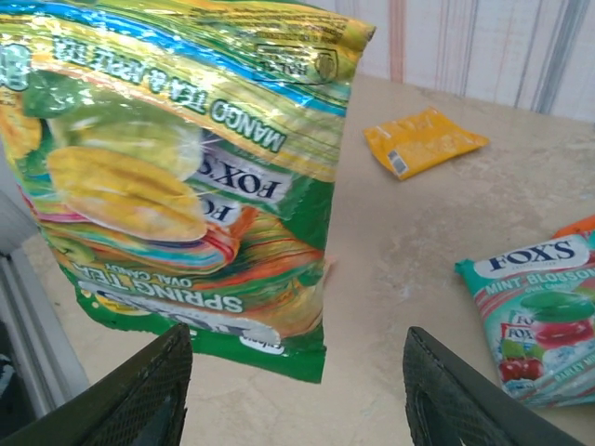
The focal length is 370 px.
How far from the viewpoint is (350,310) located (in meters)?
0.40

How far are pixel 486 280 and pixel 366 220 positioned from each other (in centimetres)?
17.0

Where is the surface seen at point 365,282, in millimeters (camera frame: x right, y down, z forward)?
(80, 71, 417)

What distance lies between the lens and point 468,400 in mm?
63

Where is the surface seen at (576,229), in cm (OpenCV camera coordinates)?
(30.7, 0.9, 39.5)

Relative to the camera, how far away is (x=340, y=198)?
1.718 ft

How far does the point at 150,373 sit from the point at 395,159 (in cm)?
51.5

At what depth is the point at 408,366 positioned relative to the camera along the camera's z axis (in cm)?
9.0

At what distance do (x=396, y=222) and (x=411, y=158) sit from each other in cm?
11.7

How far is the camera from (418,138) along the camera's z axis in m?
0.56

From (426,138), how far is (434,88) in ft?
0.60

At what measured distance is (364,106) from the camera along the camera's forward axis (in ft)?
2.26

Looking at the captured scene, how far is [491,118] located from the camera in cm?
58.2

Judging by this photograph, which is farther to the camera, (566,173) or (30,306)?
(30,306)

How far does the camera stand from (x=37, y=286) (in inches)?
20.90

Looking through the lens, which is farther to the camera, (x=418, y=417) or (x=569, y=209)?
(x=569, y=209)

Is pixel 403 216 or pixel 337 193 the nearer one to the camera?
pixel 403 216
